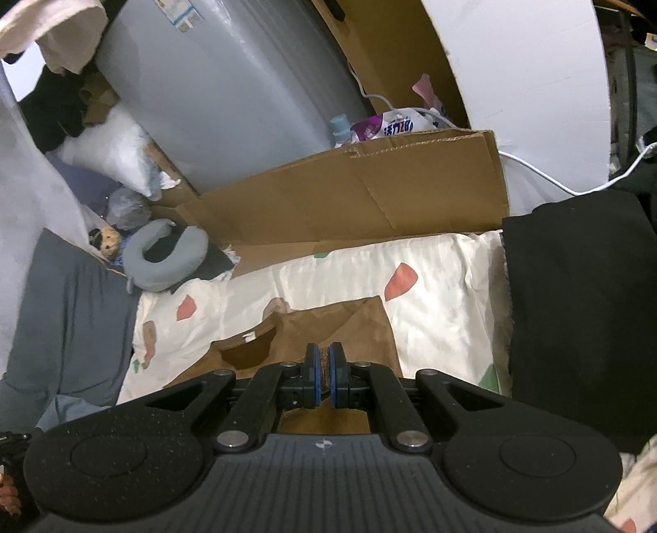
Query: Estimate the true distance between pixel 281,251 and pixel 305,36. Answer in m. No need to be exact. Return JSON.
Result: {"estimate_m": 0.60}
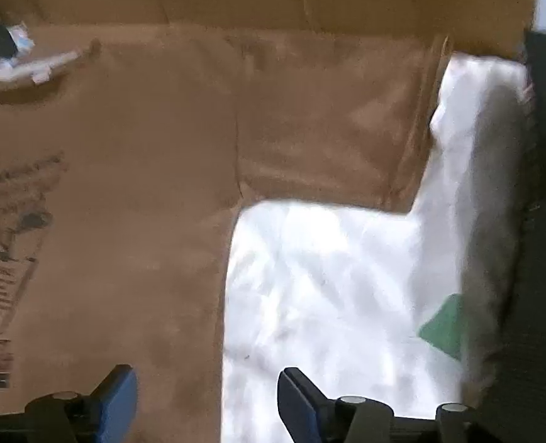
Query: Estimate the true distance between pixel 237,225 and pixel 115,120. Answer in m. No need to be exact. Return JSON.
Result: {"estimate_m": 0.20}
